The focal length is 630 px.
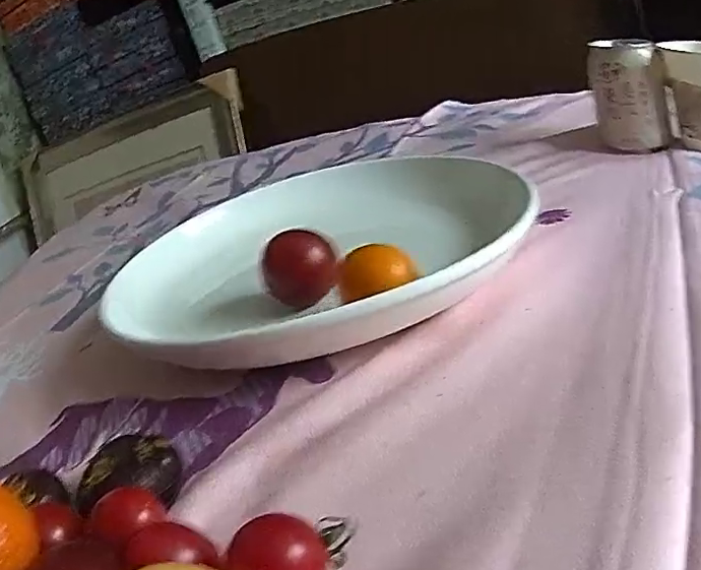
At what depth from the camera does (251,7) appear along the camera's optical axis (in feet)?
4.407

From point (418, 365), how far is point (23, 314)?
15.75 inches

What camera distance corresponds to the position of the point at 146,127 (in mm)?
1424

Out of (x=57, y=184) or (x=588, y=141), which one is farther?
(x=57, y=184)

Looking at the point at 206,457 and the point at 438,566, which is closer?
the point at 438,566

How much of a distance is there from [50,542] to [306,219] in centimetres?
30.4

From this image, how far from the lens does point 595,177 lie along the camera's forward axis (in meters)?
0.433

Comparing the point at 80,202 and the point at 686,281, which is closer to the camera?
the point at 686,281

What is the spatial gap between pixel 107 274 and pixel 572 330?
1.359ft

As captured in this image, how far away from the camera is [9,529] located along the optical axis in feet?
0.546

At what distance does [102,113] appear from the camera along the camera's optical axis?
1583mm

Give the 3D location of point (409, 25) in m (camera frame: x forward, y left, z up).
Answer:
(1.236, -0.126, 0.552)

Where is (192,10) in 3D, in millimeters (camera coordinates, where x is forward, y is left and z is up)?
(1351, 351, 668)

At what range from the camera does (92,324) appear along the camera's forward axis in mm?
430

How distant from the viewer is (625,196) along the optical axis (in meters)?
0.387

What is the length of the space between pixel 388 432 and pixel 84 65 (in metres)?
1.628

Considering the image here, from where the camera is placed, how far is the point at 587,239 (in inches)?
13.52

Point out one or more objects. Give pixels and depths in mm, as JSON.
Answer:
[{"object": "pink cloth", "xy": [667, 386], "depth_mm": 211}, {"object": "can", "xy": [621, 96], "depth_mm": 459}]
